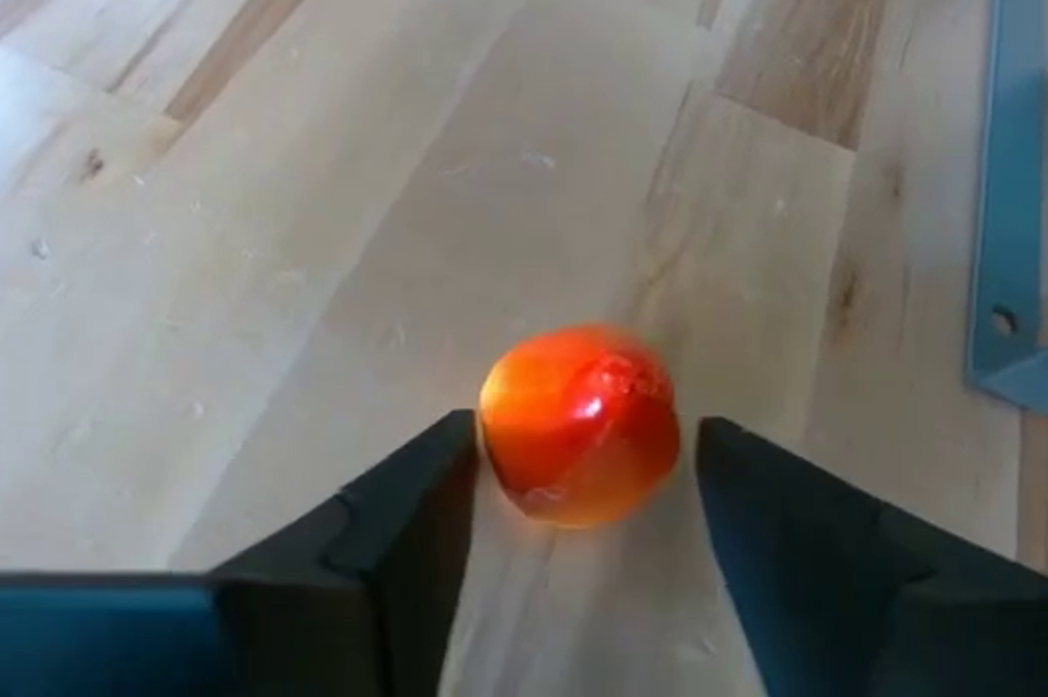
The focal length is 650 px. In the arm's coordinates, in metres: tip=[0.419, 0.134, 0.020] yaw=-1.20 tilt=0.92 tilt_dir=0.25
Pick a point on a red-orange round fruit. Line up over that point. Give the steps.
Red-orange round fruit: pixel (580, 421)
Going straight down, the gripper lands at: (589, 455)
Gap right in the image: about -0.005 m
Gap up in the image: about -0.001 m
Image right, in the arm's axes = (cos(yaw), sin(yaw)) = (cos(-1.20), sin(-1.20)) = (0.362, -0.932)
Image up, in the arm's axes = (-sin(yaw), cos(yaw)) = (0.932, 0.362)
Move = gap right * image right + gap up * image up = -0.005 * (0.362, -0.932) + (-0.001) * (0.932, 0.362) = (-0.003, 0.004) m
Goal = tip + move = (0.419, 0.134) + (-0.003, 0.004) = (0.416, 0.138) m
Length of the move = sqrt((-0.003)^2 + 0.004^2) = 0.005 m
Lined up already (within 0.02 m)? 0.005 < 0.02, so yes
